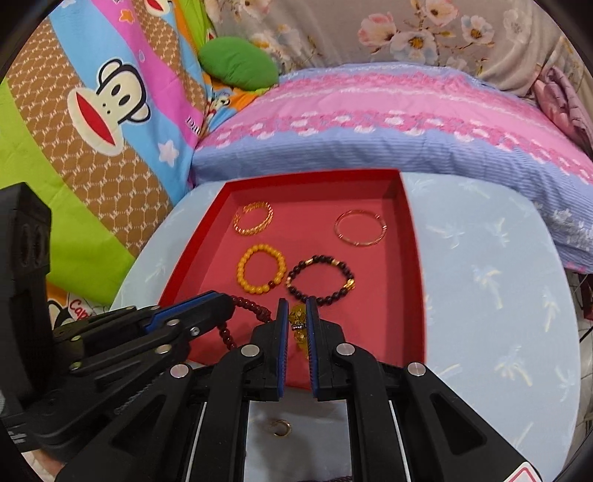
Operator: is the spot at (x=478, y=324) more distant from the lens than the spot at (x=291, y=175)
Robot: no
Operator: From the camera, how far is the spot at (x=164, y=254)?
Robot: approx. 32.7 cm
Operator: What's the distance to the spot at (x=452, y=337) from the camera position?
Robot: approx. 16.0 cm
Operator: the depth at the spot at (x=235, y=139)?
Robot: approx. 45.4 cm
Operator: Does the spot at (x=123, y=235) fall at a range of less than 10 cm from the camera?
Robot: no
Operator: Where along the depth axis is the spot at (x=393, y=172), counting from the camera?
Robot: approx. 25.0 cm
Operator: How far apart, point to point, are the spot at (x=393, y=172) and the spot at (x=452, y=337)?
Robot: approx. 19.5 cm
